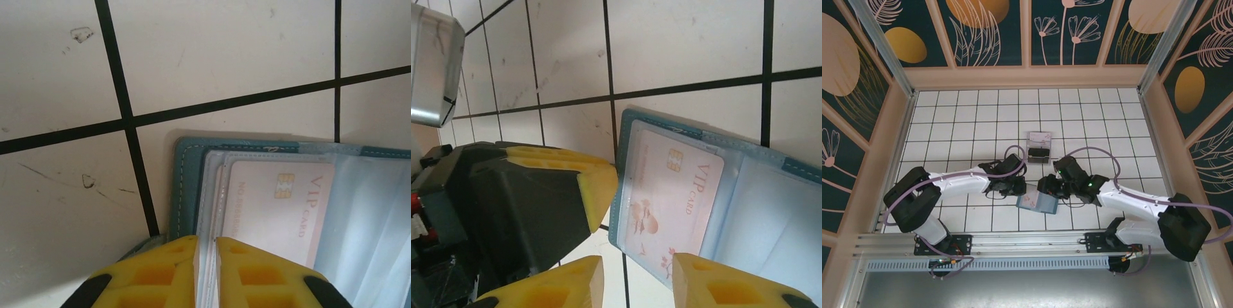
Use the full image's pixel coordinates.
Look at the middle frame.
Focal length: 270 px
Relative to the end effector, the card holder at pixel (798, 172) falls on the right.
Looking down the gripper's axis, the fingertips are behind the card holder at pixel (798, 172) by 3.5 cm.
